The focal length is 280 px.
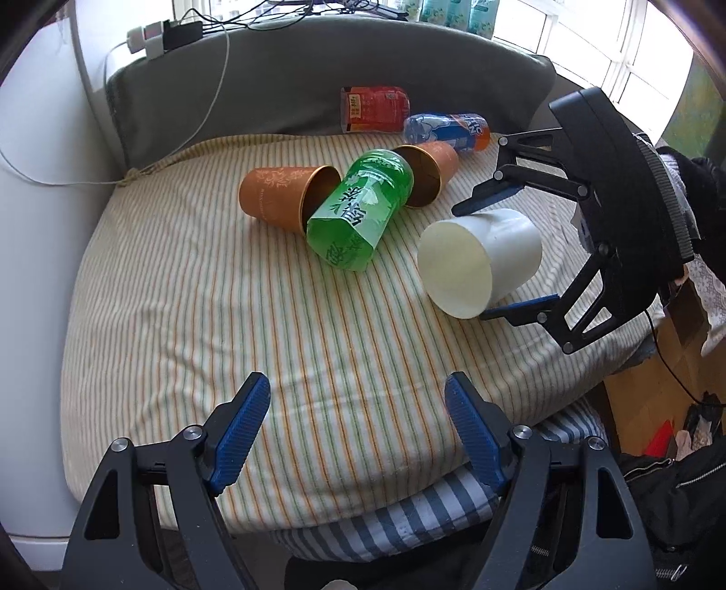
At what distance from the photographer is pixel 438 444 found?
170mm

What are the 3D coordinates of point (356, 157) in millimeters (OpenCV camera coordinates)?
(-3, -190, 335)

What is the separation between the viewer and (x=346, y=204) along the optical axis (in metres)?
0.200

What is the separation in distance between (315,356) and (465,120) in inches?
14.37

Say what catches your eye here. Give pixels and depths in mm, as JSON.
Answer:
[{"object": "striped cushion", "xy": [226, 295], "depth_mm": 220}]

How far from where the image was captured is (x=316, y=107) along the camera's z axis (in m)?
0.358

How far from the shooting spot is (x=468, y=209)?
0.185 meters

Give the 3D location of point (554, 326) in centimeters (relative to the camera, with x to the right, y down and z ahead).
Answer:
(12.5, 1.6, 14.6)

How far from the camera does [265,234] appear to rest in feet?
0.848

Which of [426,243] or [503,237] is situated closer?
[503,237]

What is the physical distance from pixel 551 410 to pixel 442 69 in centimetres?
50.8

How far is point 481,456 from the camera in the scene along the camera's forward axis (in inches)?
2.79

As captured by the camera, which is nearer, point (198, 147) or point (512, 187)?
point (512, 187)

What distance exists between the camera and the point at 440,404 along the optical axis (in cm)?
18.3

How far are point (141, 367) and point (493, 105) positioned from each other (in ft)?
2.180

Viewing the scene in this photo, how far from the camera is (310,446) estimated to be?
165 mm

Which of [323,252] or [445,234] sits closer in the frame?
[445,234]

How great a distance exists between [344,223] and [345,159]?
0.188 meters
